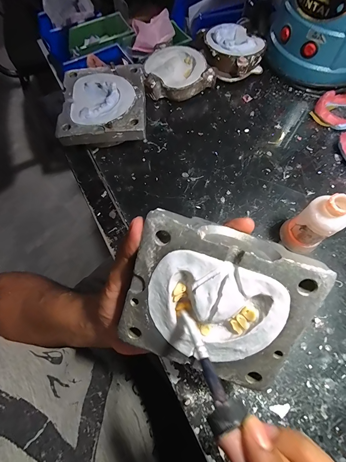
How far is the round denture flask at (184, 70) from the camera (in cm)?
38.1
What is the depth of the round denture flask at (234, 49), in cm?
38.9
